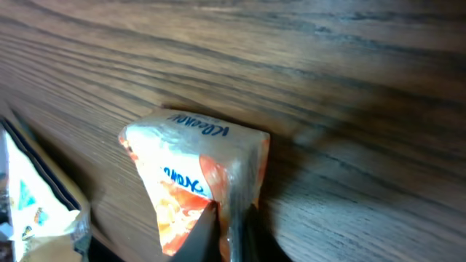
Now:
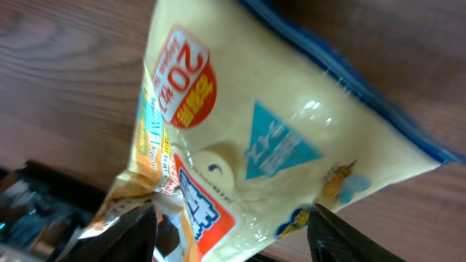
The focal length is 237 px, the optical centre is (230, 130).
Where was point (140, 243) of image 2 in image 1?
on the gripper
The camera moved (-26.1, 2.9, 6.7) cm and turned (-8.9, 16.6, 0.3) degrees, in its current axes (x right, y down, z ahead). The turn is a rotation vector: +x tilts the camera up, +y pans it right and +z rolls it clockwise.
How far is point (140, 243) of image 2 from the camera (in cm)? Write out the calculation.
Match in image 1: it moves with the camera, so can't triangulate
Estimated depth: about 8.0 cm
